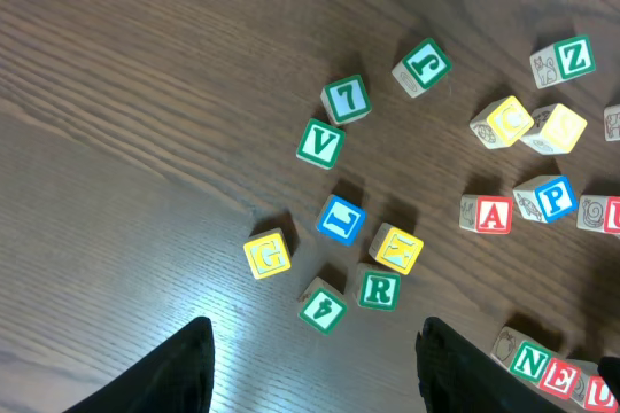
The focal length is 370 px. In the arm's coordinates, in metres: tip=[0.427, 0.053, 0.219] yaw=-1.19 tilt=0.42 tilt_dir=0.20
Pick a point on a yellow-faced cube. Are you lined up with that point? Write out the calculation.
Yellow-faced cube: at (265, 247)
Spot straight below the gripper: (290, 233)
Offset right in the image ≈ -0.020 m
Offset up in the image ≈ -0.006 m
Image right, in the arm's axes = (cos(yaw), sin(yaw)) = (cos(-1.19), sin(-1.19)) = (0.372, -0.928)
Image up, in the arm's axes = (-sin(yaw), cos(yaw)) = (0.928, 0.372)
Move = offset right × image right + offset up × image up = -0.020 × (0.372, -0.928) + (-0.006) × (0.928, 0.372) = (-0.013, 0.016) m
Target = tip + move = (0.427, 0.053) + (-0.013, 0.016) = (0.414, 0.069) m
Length of the move = √((-0.013)² + 0.016²) = 0.021 m
Lined up (within 0.02 m)? 0.021 ≥ 0.02, so no
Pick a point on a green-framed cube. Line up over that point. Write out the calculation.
Green-framed cube: at (324, 138)
Spot straight below the gripper: (290, 233)
Offset right in the image ≈ 0.025 m
Offset up in the image ≈ 0.077 m
Image right, in the arm's axes = (cos(yaw), sin(yaw)) = (cos(-1.19), sin(-1.19)) = (0.372, -0.928)
Image up, in the arm's axes = (-sin(yaw), cos(yaw)) = (0.928, 0.372)
Move = offset right × image right + offset up × image up = 0.025 × (0.372, -0.928) + 0.077 × (0.928, 0.372) = (0.081, 0.005) m
Target = tip + move = (0.427, 0.053) + (0.081, 0.005) = (0.508, 0.058) m
Length of the move = √(0.081² + 0.005²) = 0.081 m
Lined up already (within 0.02 m)? 0.081 ≥ 0.02, so no
